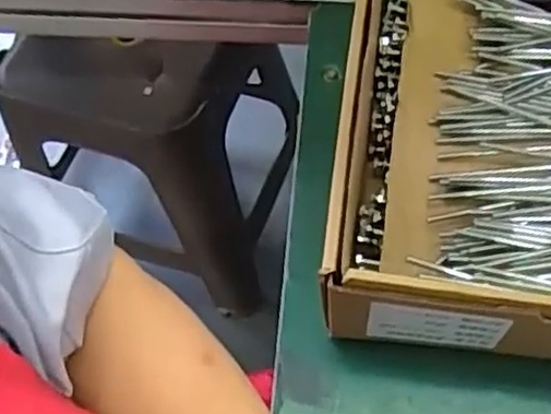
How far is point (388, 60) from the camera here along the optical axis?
0.552 metres

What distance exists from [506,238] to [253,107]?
921mm

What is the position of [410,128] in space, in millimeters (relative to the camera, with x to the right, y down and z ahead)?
(94, -55, 513)

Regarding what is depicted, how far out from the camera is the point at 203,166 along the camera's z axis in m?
1.134

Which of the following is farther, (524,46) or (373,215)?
(524,46)

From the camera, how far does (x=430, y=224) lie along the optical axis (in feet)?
1.565

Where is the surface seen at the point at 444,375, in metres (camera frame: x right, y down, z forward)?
(0.110, 0.109, 0.483)

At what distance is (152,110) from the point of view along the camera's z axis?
97.1 centimetres

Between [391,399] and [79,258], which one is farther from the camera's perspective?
[391,399]

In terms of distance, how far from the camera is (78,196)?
0.369 m

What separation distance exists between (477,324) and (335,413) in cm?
11.4

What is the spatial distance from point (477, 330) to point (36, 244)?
0.250 metres

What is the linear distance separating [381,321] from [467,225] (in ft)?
0.284

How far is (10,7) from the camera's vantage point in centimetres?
70.1

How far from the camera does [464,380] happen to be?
48.0 centimetres

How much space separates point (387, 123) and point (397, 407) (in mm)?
193

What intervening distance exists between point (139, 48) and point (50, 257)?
68.4 cm

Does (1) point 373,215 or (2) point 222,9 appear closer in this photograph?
(1) point 373,215

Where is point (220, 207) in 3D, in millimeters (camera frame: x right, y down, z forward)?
(-83, -1, 1188)

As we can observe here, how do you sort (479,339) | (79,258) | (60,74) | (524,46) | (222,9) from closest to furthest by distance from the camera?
1. (79,258)
2. (479,339)
3. (524,46)
4. (222,9)
5. (60,74)

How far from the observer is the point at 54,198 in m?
0.355

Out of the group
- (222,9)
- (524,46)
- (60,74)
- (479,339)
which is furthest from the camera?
(60,74)

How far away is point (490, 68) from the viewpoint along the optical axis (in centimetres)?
53.2
